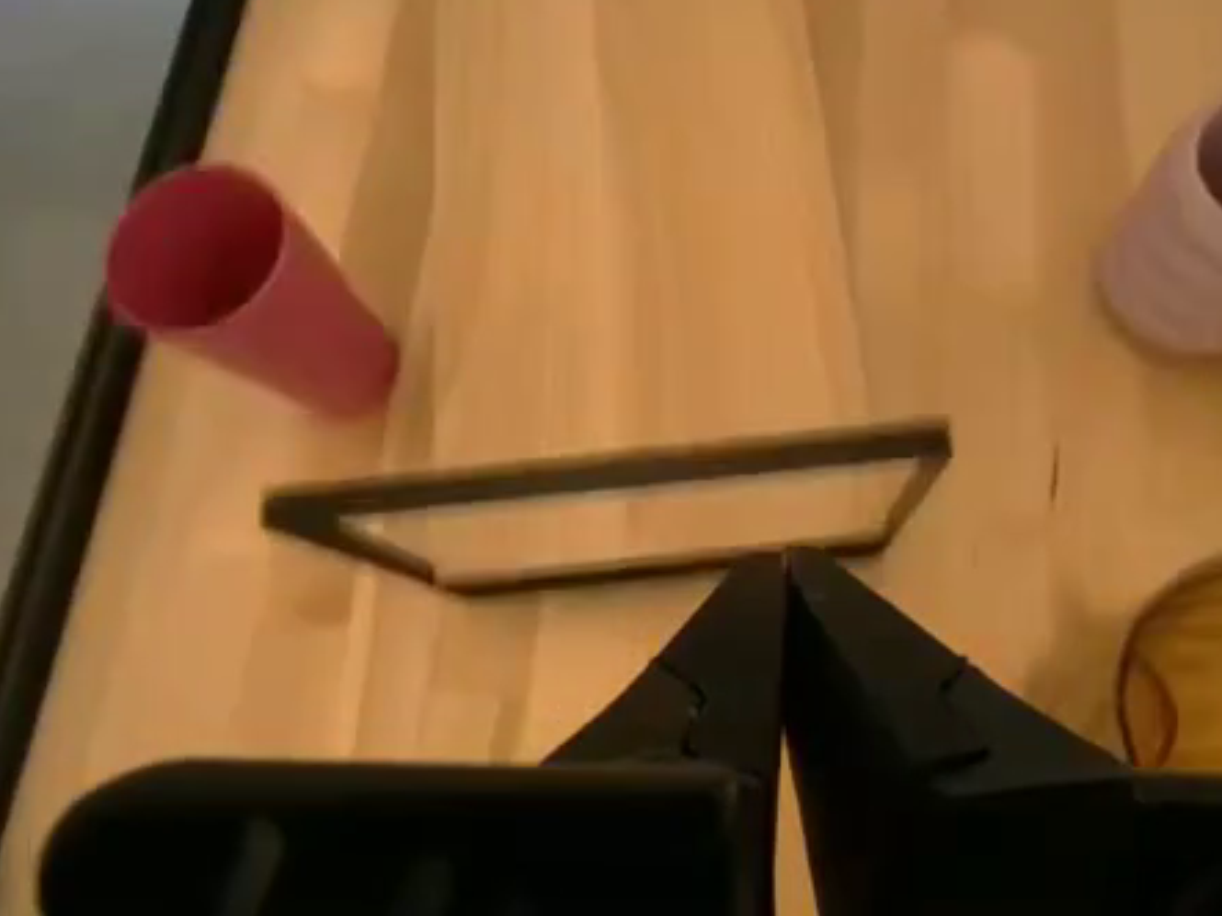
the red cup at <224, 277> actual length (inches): 5.1
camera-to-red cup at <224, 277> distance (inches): 15.8
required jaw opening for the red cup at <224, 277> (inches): 2.7
